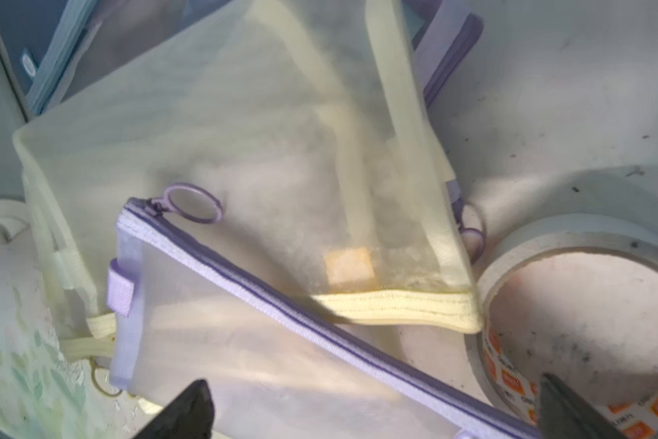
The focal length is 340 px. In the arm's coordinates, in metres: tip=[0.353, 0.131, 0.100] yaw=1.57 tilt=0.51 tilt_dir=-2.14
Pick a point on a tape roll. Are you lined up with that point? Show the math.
Tape roll: pixel (611, 355)
Going straight down, the gripper lands at: (405, 328)
Offset right in the image ≈ 0.074 m
Offset up in the image ≈ -0.022 m
Image right, in the arm's axes = (cos(yaw), sin(yaw)) = (cos(1.57), sin(1.57)) = (0.001, 1.000)
Image up, in the arm's axes = (-sin(yaw), cos(yaw)) = (-1.000, 0.001)
Move = offset right · image right + offset up · image up = 0.074 · (0.001, 1.000) + (-0.022) · (-1.000, 0.001) = (0.022, 0.074) m
Goal = tip + move = (0.353, 0.131) + (0.022, 0.074) = (0.375, 0.205) m
Length of the move = √(0.022² + 0.074²) = 0.077 m
Lined up (within 0.02 m)? 0.077 ≥ 0.02, so no
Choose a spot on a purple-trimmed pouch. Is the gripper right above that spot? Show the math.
Purple-trimmed pouch: pixel (295, 386)
Going straight down, the gripper lands at: (405, 328)
Offset right in the image ≈ -0.058 m
Offset up in the image ≈ -0.048 m
Image right, in the arm's axes = (cos(yaw), sin(yaw)) = (cos(1.57), sin(1.57)) = (0.001, 1.000)
Image up, in the arm's axes = (-sin(yaw), cos(yaw)) = (-1.000, 0.001)
Move = offset right · image right + offset up · image up = -0.058 · (0.001, 1.000) + (-0.048) · (-1.000, 0.001) = (0.048, -0.058) m
Goal = tip + move = (0.353, 0.131) + (0.048, -0.058) = (0.401, 0.073) m
Length of the move = √(0.048² + (-0.058)²) = 0.075 m
Lined up (within 0.02 m)? 0.075 ≥ 0.02, so no
